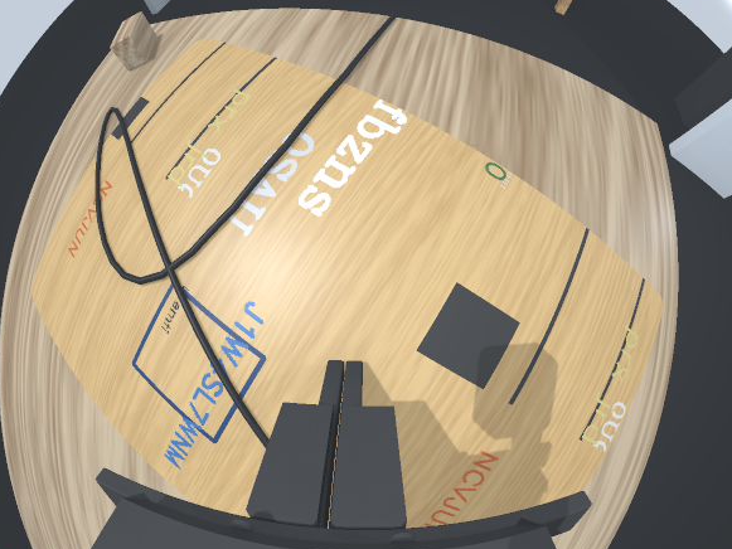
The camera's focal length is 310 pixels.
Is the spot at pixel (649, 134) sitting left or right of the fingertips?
Right
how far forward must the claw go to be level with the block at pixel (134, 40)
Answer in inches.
Approximately 3.0 in
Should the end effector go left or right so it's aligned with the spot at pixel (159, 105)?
Left
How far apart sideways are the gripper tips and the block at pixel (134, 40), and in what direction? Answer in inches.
Left: 7.3 in
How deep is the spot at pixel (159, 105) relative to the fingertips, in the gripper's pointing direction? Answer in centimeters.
Approximately 7.3 cm
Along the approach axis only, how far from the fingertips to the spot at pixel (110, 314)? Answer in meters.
Approximately 0.010 m
